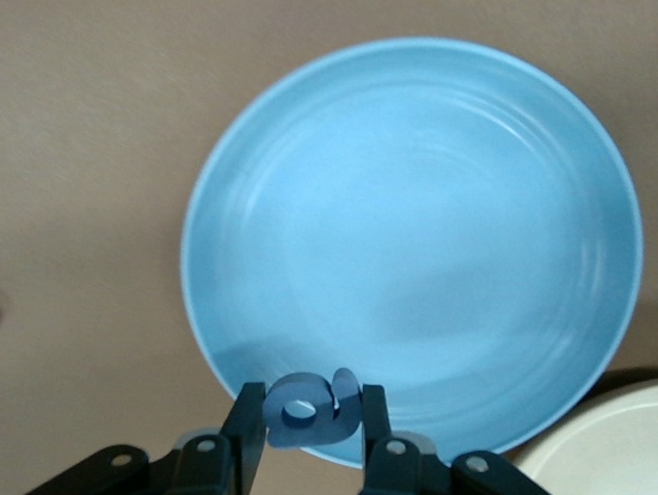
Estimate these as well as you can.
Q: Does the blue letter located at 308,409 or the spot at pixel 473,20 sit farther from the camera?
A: The spot at pixel 473,20, by depth.
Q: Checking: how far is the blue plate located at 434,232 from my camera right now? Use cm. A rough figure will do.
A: Looks like 21 cm.
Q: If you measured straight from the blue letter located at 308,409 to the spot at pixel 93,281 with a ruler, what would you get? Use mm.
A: Estimated: 143 mm.
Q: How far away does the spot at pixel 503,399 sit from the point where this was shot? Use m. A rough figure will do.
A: The depth is 0.23 m.
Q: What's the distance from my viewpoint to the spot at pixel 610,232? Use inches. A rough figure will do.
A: Close to 8 in.
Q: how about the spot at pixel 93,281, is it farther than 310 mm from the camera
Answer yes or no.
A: no
